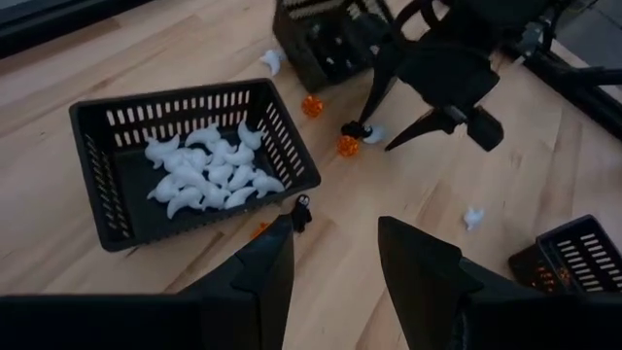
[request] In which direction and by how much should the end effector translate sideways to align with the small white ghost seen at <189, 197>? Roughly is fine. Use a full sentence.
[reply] The arm's lateral step to align the jaws with the small white ghost seen at <189, 197> is 11 centimetres to the left.
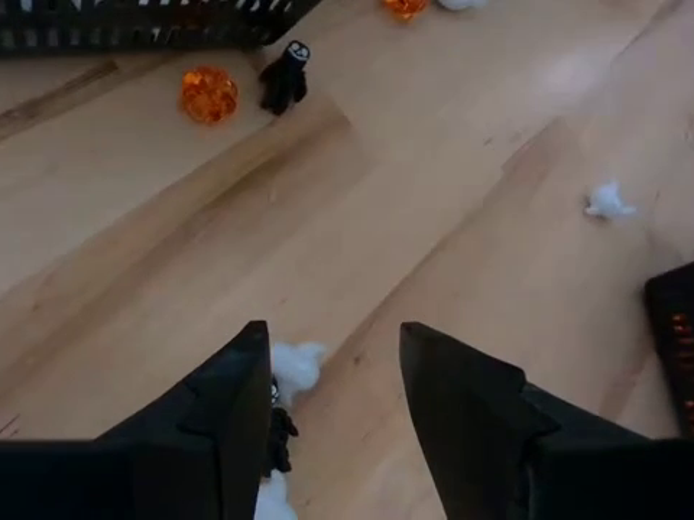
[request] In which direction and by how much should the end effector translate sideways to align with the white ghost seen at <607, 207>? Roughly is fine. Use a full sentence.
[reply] The arm's lateral step to align the jaws with the white ghost seen at <607, 207> is 17 centimetres to the right.
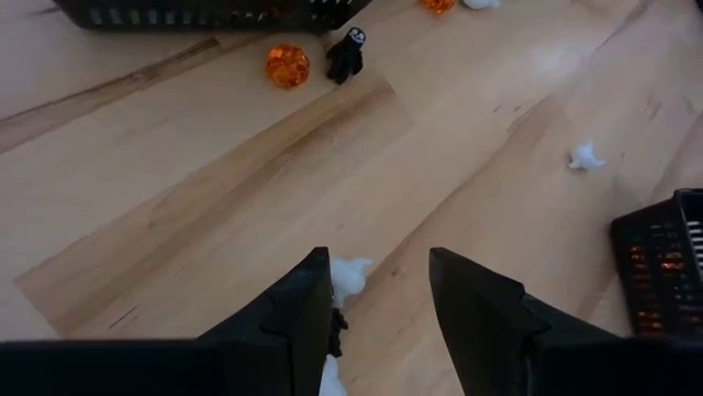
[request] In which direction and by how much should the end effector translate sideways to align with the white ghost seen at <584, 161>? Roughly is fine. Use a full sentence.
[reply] The arm's lateral step to align the jaws with the white ghost seen at <584, 161> is 17 centimetres to the right.
